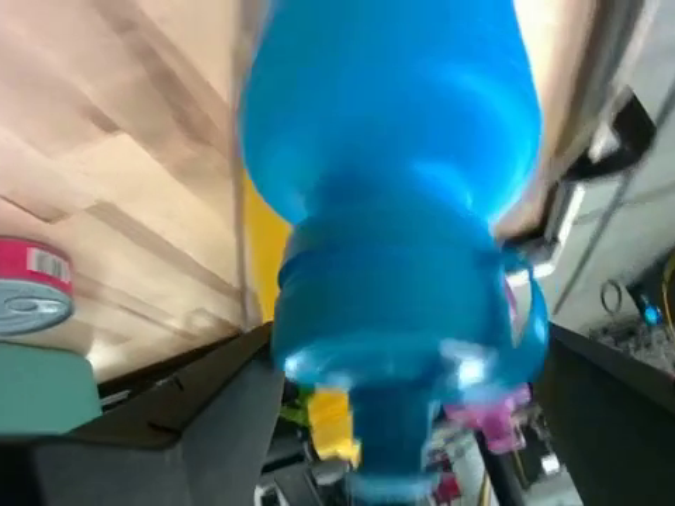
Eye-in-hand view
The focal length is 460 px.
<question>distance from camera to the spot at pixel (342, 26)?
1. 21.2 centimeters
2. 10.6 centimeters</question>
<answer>2.</answer>
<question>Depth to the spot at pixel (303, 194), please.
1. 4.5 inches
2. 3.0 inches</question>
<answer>1.</answer>
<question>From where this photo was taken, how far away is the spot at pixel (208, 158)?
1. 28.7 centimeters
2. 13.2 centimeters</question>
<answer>1.</answer>
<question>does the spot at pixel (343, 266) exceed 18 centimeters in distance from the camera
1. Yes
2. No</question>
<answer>2.</answer>
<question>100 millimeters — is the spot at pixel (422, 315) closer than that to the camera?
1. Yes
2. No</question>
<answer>1.</answer>
